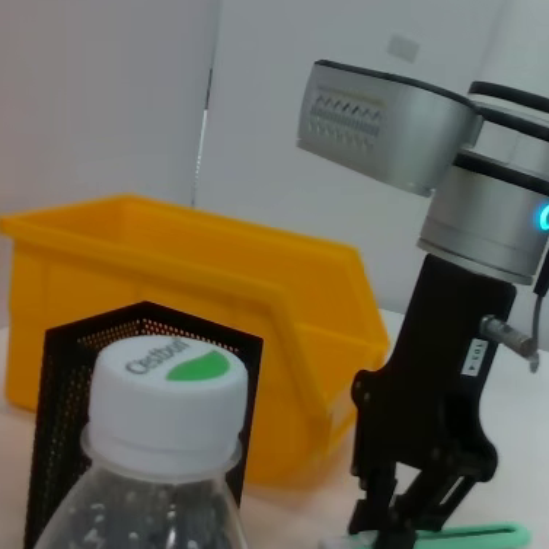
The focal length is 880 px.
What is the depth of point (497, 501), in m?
0.531
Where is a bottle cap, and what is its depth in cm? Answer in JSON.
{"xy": [166, 393], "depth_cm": 16.8}
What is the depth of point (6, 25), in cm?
63.6
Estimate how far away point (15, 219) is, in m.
0.522
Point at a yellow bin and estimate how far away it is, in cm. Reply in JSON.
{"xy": [92, 258], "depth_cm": 50.0}
